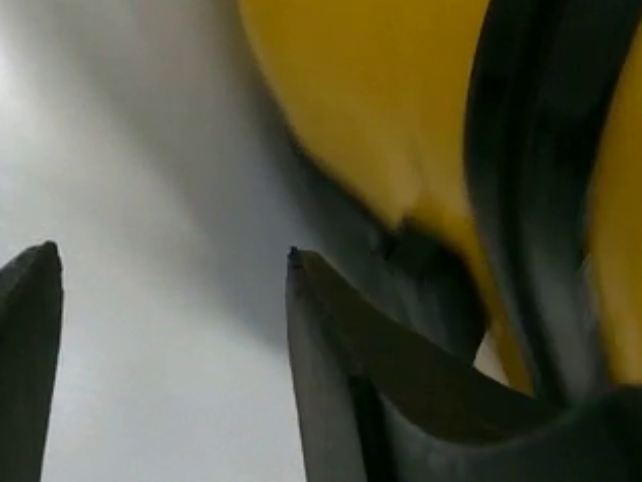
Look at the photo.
Between point x=347, y=154 and point x=339, y=323, what's closest to the camera? Reply in plain English.
Answer:
It looks like point x=339, y=323 is nearer.
Measure how far point x=1, y=433 and point x=243, y=446 are from each other. Answer in mm. Reply in plain English.
Answer:
I'd say 268 millimeters.
Need depth of point x=220, y=19 from the camera. Answer in mm. Reply in plain English.
Answer:
About 242 millimeters from the camera.
Find the depth of point x=243, y=446. Answer in mm. Reply in plain English.
Answer:
It's about 361 millimeters away.
what's the real distance point x=347, y=154 to point x=220, y=19
Answer in mm. Reply in plain English.
Answer:
65 millimeters or so.
Depth reading at point x=1, y=433? Answer in mm. Reply in plain English.
Answer:
About 101 millimeters.
